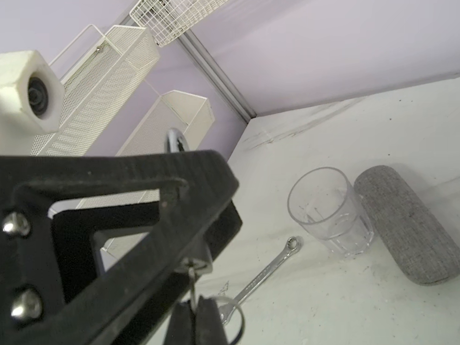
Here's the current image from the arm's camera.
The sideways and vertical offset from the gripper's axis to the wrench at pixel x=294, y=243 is 163 millimeters to the right and 265 millimeters down.
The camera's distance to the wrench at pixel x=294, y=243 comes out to 483 millimeters.
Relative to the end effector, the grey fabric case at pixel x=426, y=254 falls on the right.
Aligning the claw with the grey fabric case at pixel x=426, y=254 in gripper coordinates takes 245 millimeters to the right and 157 millimeters down.
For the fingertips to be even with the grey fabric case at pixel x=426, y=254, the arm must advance 172 millimeters.
